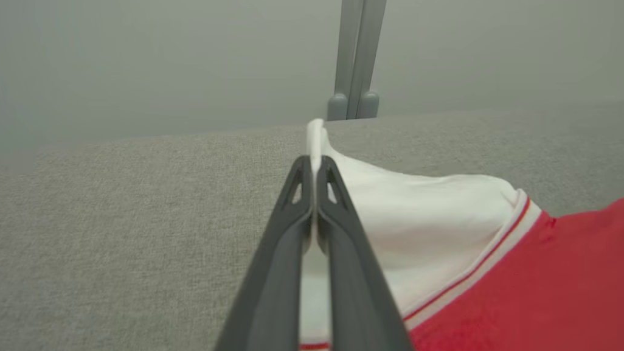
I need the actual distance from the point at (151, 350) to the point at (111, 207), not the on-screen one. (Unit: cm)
10.5
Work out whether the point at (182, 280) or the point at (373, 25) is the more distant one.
point at (373, 25)
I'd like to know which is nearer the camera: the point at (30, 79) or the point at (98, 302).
point at (98, 302)
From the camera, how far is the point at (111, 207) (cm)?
20.0
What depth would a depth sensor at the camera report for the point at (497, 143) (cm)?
26.8
